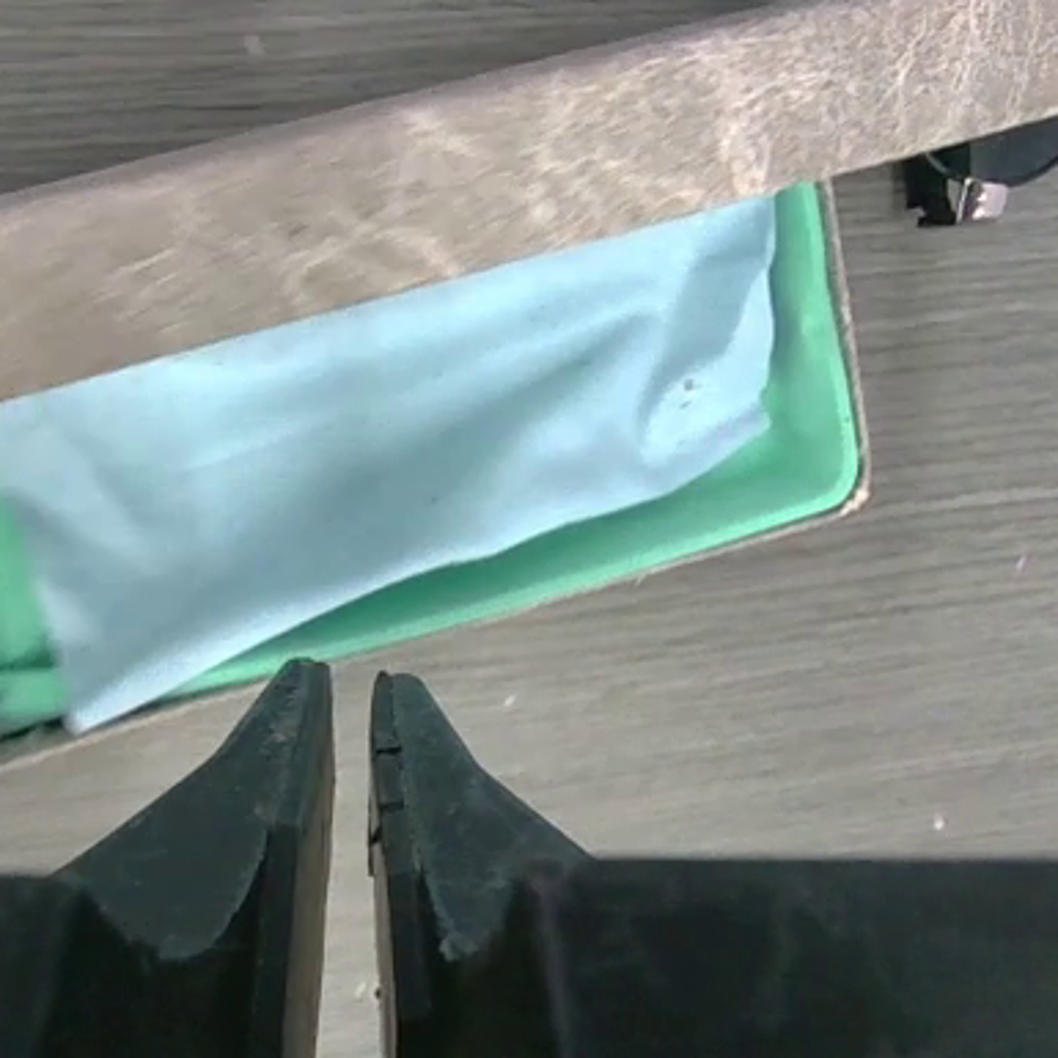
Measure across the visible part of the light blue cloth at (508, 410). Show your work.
Real span ≈ 12.9 cm
Endpoints: (33, 569), (771, 323)
Span in the image = √((771 − 33)² + (569 − 323)²) = 778 px
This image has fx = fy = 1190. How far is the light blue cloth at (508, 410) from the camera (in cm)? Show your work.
Distance = focal length × real span ÷ span in the image = 1190 × 12.9 ÷ 778 = 19.7 cm
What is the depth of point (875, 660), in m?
0.232
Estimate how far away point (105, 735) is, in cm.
20.7
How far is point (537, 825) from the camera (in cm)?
9.4
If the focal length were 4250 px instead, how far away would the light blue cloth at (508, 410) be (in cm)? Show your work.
Distance = focal length × real span ÷ span in the image = 4250 × 12.9 ÷ 778 = 70.5 cm
